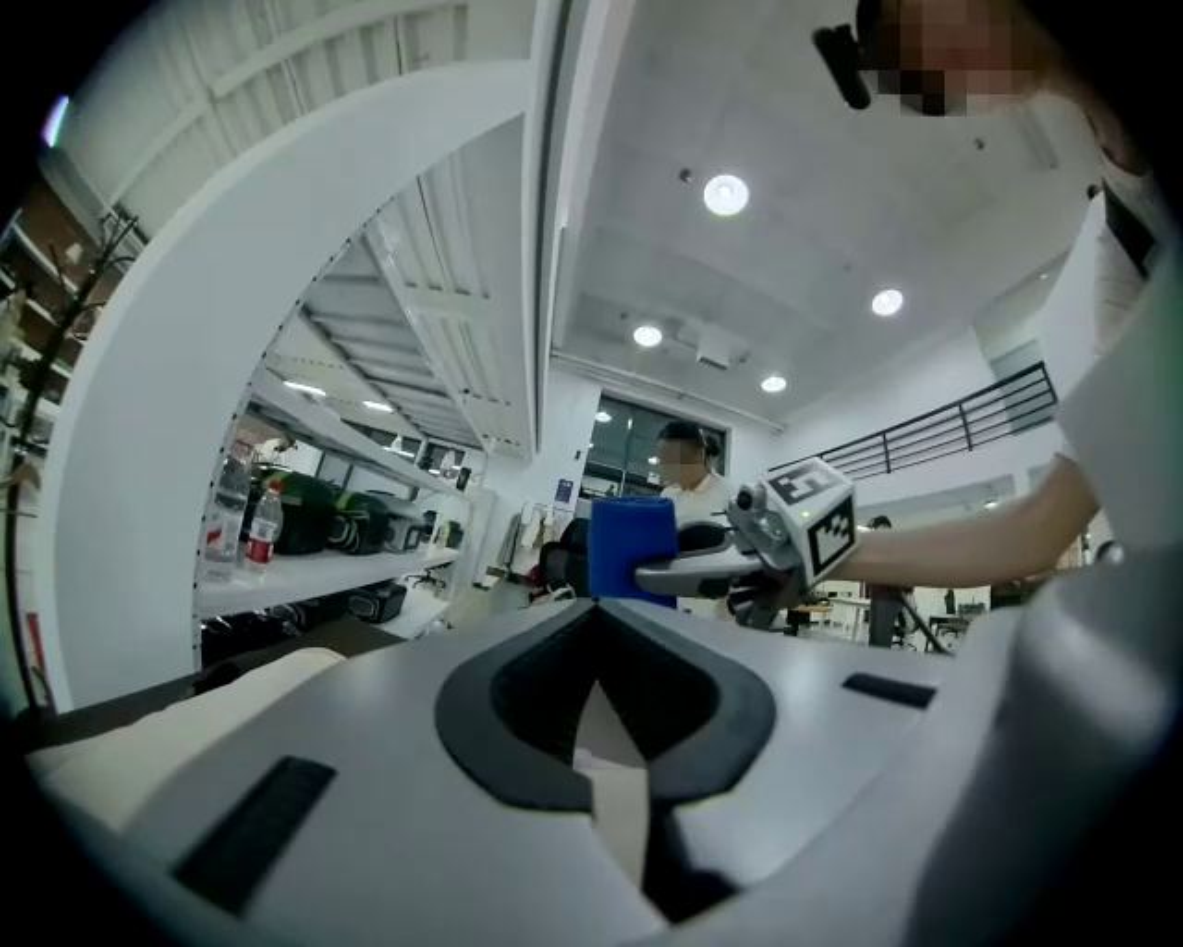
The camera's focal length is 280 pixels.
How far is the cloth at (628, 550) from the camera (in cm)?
22.3
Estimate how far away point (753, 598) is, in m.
0.200
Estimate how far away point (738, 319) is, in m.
4.862
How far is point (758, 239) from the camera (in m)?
3.320
